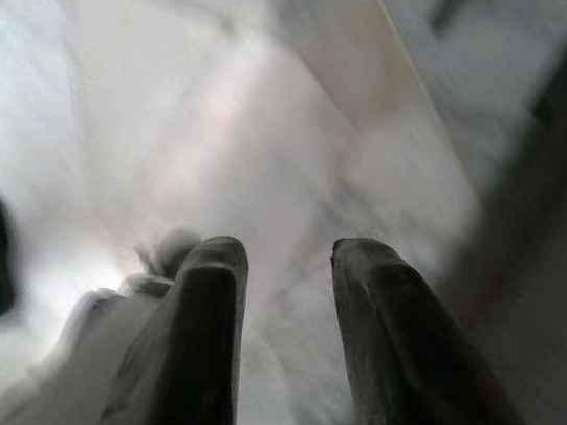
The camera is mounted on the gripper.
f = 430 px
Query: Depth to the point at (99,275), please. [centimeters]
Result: 61.7 centimeters
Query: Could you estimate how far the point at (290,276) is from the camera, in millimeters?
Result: 661 millimeters
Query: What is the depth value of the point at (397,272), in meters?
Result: 0.075 meters
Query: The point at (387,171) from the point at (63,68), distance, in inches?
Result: 19.7 inches
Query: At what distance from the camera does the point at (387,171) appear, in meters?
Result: 0.669 meters
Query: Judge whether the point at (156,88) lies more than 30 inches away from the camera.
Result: nope
